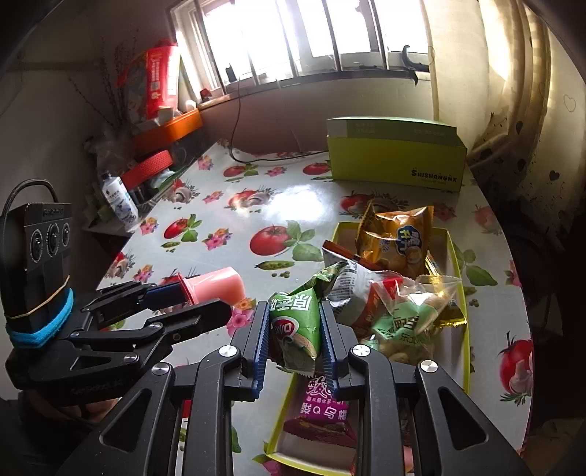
Tell me the distance between the camera and the orange chip bag at 397,238. (in mm) No need to be exact. Digits only.
220
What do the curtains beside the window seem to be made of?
They seem to be made of fabric.
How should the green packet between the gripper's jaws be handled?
Hold it gently but securely so the soft wrapper doesn't tear and the contents aren't crushed.
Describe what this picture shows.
A black gripper holds a green packet above a box of assorted snack packets on a patterned table near a window, with another black robotic device at the left.
Camera distance of the point at 208,75? (in mm) No need to be exact. Digits only.
678
From where this photo was taken, how far away is the green snack packet at 295,322? (in mm) No need to be exact. Digits only.
102
Need depth of the bottle at 119,200 from the camera. (in mm) No need to be exact. Digits only.
490
